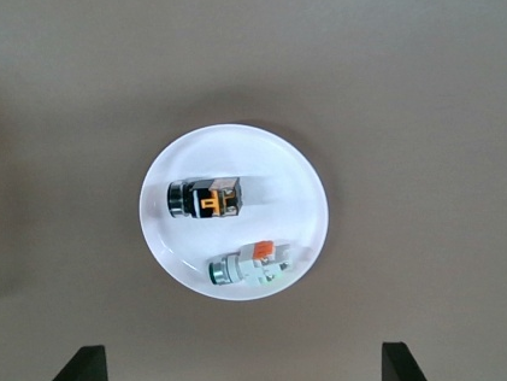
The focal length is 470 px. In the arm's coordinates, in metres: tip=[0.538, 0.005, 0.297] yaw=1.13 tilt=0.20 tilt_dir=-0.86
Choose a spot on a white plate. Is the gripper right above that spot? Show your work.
White plate: at (284, 210)
Where the gripper would land: (285, 155)
Offset right in the image: about -0.001 m
Offset up in the image: about -0.057 m
Image right, in the arm's axes = (cos(yaw), sin(yaw)) = (cos(1.13), sin(1.13)) = (0.427, 0.904)
Image up, in the arm's axes = (-sin(yaw), cos(yaw)) = (-0.904, 0.427)
Move = offset right * image right + offset up * image up = -0.001 * (0.427, 0.904) + (-0.057) * (-0.904, 0.427) = (0.051, -0.025) m
New position = tip + move = (0.538, 0.005) + (0.051, -0.025) = (0.589, -0.020) m
Length of the move = sqrt(0.051^2 + (-0.025)^2) = 0.057 m
Lined up (within 0.02 m)? 0.057 >= 0.02, so no
